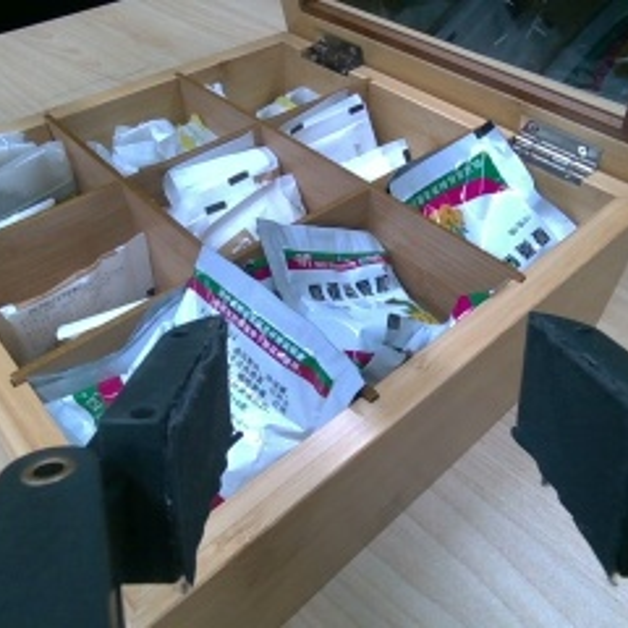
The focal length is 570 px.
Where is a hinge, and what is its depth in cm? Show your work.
Position in the image: (548, 147)
Endpoints: (517, 133), (595, 170)
Span in pixels = √((595 − 517)² + (170 − 133)²) = 86 px
Real span ≈ 3.8 cm
Distance from the camera = focal length × real span / span in pixels = 570 × 3.8 / 86 = 25.2 cm
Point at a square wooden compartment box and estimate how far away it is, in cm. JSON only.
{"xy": [307, 514], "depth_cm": 14.3}
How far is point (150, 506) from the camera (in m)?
0.069
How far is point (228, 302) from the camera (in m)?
0.175
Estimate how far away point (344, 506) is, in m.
0.160
